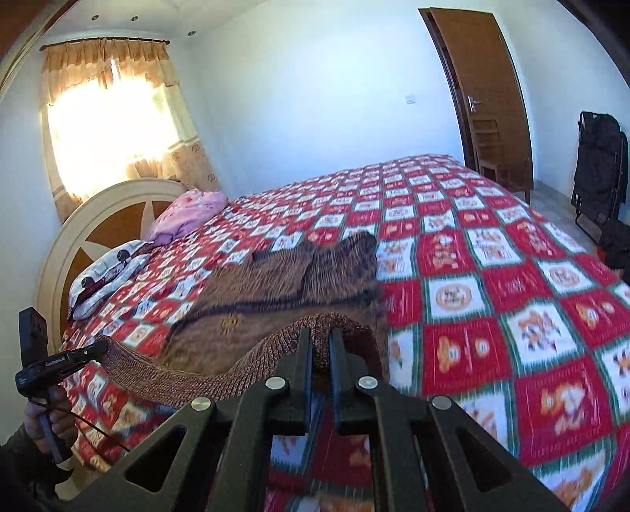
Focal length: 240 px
Less than 5 metres between the lens and the spot at pixel [252, 175]? yes
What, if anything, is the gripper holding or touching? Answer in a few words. A brown knitted garment
How far off is the crumpled pink pillow seen at [189, 211] from whoever took this picture? about 1.373 metres
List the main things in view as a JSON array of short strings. ["bed", "patterned bedspread", "brown knitted garment", "pillows", "headboard", "curtain", "window", "door", "chair", "black folded item by the wall", "gripper", "hand"]
How far off is the spot at pixel [154, 116] from whoever took this picture? about 1.431 metres
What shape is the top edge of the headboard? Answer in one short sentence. The top edge of the headboard is a rounded arch.
